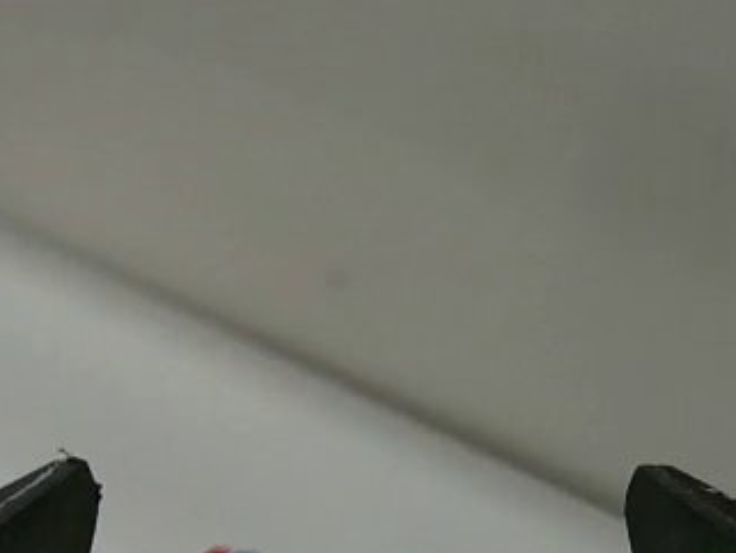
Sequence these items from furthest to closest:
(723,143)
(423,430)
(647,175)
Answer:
(423,430) → (647,175) → (723,143)

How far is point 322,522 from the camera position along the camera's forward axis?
525 mm

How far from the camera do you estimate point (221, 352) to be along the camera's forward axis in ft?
2.087

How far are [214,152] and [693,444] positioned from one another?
1.108 ft

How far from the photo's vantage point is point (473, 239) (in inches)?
20.00

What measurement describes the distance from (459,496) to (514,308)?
0.123 meters

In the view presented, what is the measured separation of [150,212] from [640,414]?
362mm

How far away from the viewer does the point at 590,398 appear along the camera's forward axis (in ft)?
1.709

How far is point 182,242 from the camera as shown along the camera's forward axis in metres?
0.648

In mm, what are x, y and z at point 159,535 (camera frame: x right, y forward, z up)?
(-121, 509, -150)

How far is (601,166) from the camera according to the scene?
444 mm

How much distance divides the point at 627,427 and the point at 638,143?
17.5 centimetres

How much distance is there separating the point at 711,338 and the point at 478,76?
0.177m

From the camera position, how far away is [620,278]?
0.470 m

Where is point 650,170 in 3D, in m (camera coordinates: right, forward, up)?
(0.132, 0.432, 0.049)

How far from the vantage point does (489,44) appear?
17.47 inches

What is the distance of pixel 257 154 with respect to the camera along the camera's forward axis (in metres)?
0.563

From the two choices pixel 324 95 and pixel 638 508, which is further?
pixel 324 95

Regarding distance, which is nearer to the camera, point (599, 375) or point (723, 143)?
point (723, 143)

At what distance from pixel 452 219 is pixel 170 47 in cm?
20.3

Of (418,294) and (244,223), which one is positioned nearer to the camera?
(418,294)

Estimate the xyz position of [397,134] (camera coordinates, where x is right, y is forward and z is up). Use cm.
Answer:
(1.6, 49.9, 7.6)

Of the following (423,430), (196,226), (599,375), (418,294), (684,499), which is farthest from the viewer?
(196,226)
